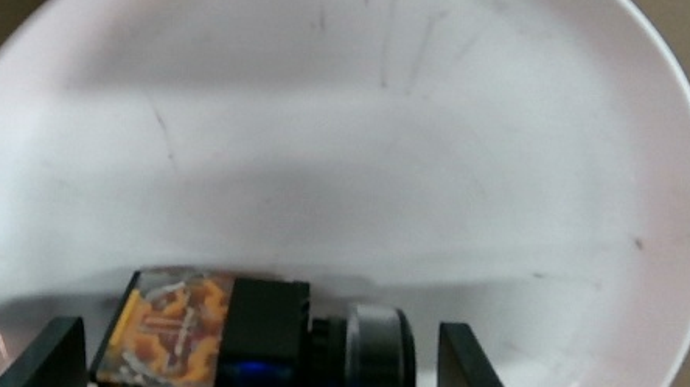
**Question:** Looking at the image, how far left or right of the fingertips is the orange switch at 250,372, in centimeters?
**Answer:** 0.1 cm to the left.

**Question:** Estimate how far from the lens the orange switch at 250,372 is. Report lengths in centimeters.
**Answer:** About 12.2 cm.

